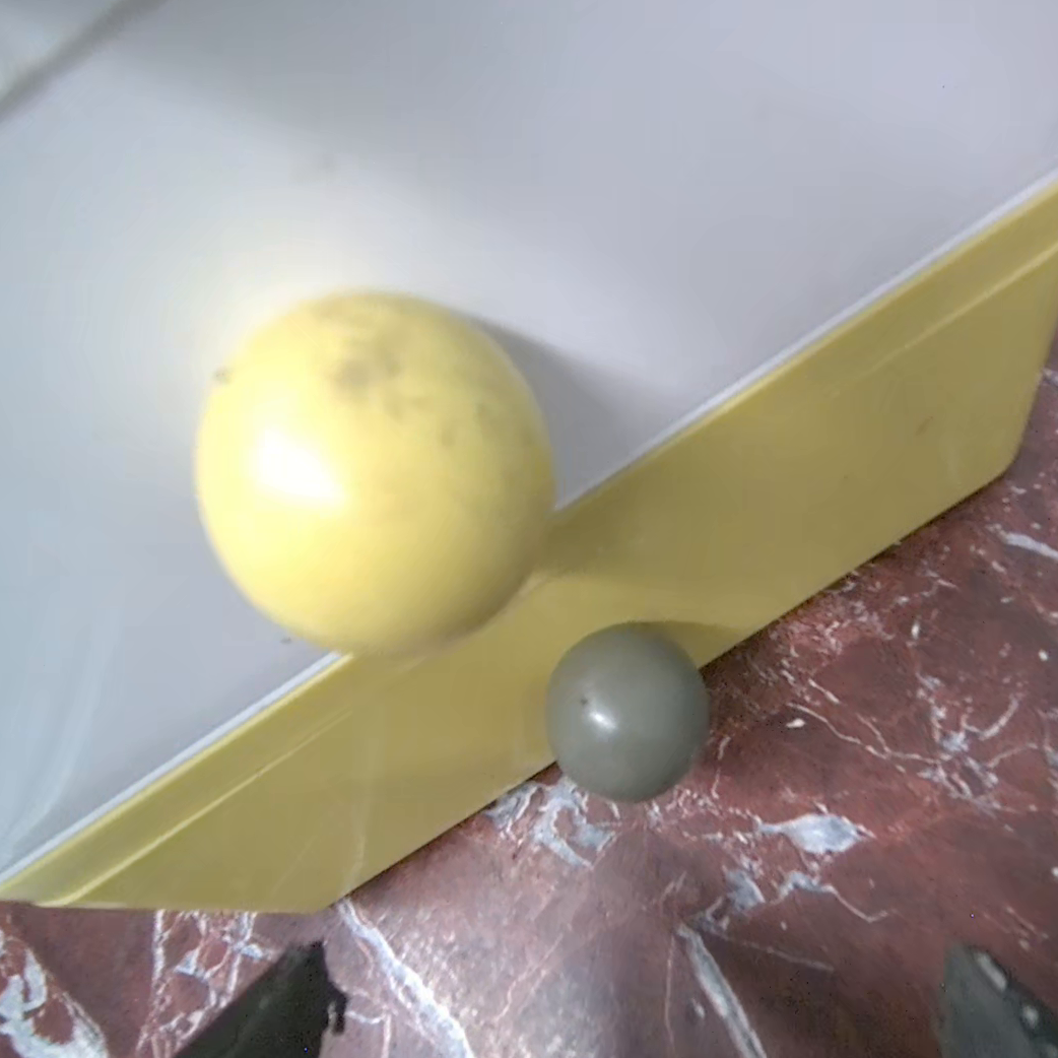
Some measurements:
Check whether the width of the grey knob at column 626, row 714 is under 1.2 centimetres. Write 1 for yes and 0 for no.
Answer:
0
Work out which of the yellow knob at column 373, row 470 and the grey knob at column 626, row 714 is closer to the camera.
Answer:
yellow knob
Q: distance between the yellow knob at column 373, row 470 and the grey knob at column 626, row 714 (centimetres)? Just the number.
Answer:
7.0
